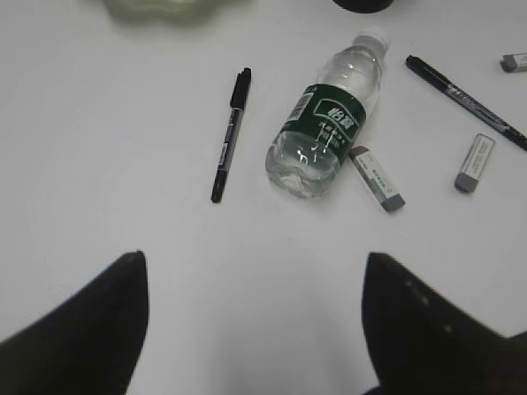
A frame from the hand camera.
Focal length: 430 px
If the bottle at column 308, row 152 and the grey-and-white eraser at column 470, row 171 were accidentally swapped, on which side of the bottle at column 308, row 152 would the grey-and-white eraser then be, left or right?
left
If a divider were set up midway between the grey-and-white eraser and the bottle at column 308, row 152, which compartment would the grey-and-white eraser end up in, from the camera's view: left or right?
right
